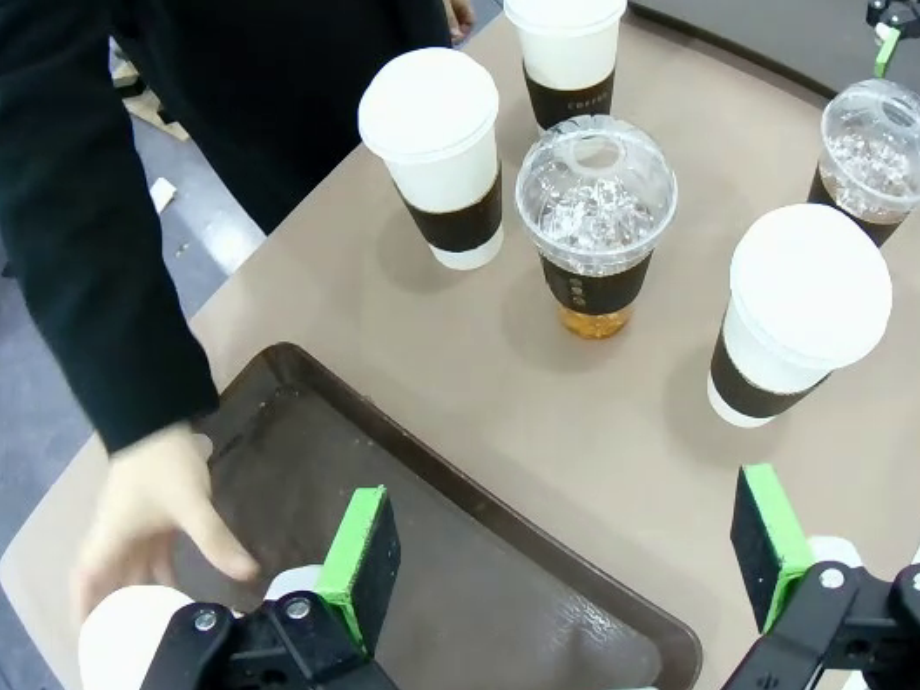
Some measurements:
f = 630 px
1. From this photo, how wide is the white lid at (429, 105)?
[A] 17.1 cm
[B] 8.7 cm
B
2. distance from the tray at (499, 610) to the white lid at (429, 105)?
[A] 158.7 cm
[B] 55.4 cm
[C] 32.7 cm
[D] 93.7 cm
C
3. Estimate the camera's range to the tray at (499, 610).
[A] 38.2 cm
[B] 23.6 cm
A
